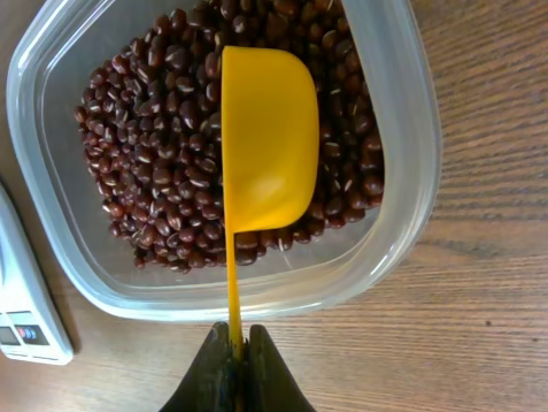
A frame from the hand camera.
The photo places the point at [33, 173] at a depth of 15.5 centimeters.
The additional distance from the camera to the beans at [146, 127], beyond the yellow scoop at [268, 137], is 3.7 centimeters.
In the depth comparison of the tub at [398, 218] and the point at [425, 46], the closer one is the tub at [398, 218].
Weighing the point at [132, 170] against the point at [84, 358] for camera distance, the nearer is the point at [132, 170].
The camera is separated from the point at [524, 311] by 14.3 centimeters.
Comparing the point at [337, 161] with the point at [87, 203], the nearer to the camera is the point at [337, 161].
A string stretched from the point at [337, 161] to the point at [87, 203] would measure 11.8 centimeters.
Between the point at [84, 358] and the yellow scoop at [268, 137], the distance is 33.7 centimeters.
